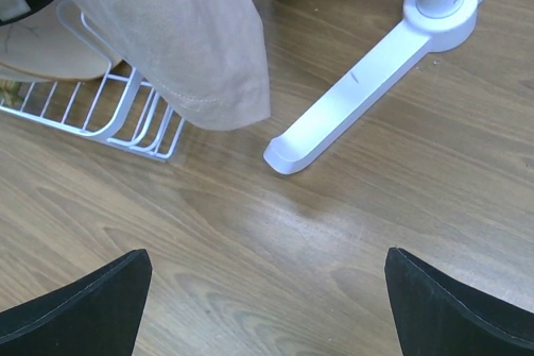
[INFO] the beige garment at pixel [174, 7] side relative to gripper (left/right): left
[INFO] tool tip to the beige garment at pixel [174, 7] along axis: 92mm
